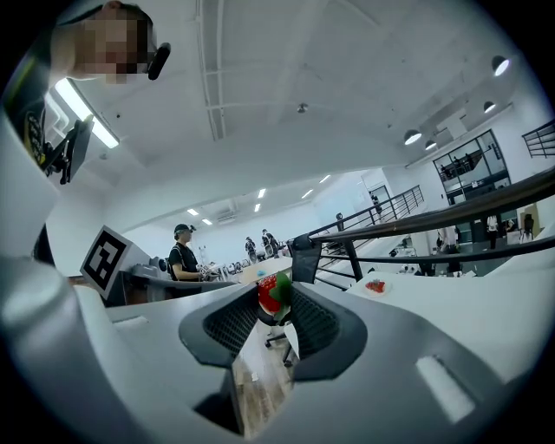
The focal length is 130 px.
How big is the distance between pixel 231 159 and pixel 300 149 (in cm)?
152.7

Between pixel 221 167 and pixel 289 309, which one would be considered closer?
pixel 289 309

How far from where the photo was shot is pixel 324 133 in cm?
294.3

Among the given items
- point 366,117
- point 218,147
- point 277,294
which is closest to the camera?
point 277,294

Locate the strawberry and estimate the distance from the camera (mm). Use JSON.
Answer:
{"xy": [270, 292], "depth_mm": 95}

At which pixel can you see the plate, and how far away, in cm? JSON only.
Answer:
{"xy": [372, 292], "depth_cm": 47.5}

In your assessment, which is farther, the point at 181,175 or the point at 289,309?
the point at 181,175

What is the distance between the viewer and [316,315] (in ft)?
0.22

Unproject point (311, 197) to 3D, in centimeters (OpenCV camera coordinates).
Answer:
(165.6, -107.9, 605.9)

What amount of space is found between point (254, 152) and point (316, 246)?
87.41 inches

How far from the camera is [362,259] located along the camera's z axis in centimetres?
87.5

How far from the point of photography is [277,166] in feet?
8.51

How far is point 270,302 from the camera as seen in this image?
95 mm

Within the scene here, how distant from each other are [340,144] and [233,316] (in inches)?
159.33

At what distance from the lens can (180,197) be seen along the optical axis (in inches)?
81.21

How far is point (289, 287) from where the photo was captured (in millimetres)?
98

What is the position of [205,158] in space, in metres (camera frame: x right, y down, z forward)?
(-1.411, -1.213, 2.248)

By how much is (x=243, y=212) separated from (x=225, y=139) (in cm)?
358.4

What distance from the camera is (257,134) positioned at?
2.53 meters
